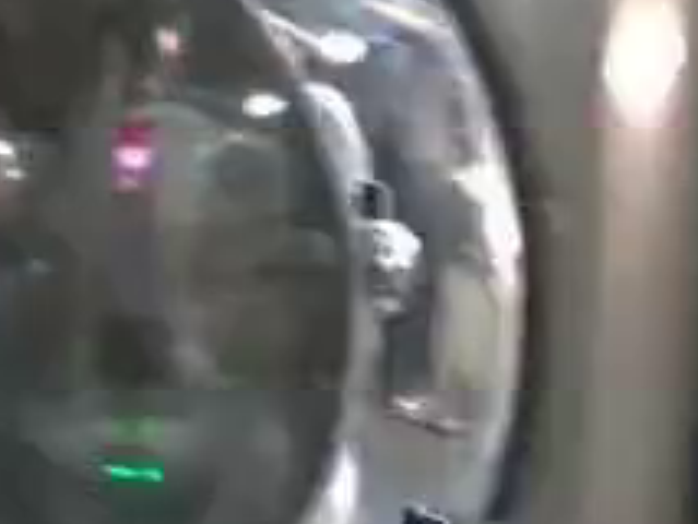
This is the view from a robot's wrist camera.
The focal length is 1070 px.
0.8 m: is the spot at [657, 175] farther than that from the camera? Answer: No.
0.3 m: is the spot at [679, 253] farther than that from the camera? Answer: Yes.
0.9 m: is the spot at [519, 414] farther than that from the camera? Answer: No.
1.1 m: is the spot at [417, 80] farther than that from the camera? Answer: No.
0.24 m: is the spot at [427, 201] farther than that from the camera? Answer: Yes.
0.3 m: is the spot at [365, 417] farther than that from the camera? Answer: Yes.
